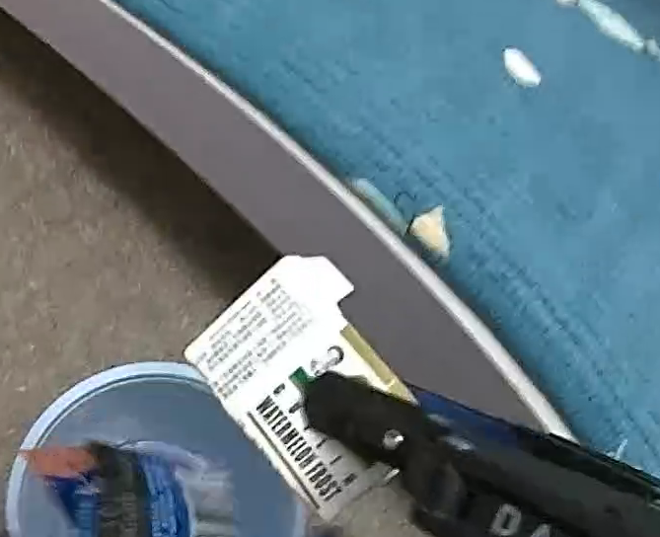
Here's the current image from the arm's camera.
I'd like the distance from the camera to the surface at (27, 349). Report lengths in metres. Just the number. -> 0.703
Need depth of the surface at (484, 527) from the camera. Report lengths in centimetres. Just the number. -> 10.4
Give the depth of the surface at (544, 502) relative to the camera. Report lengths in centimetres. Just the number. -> 10.1
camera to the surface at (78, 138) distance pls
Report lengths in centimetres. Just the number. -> 85.6
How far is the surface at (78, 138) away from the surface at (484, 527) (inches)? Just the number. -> 35.0
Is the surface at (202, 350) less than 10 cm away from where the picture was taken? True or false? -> False
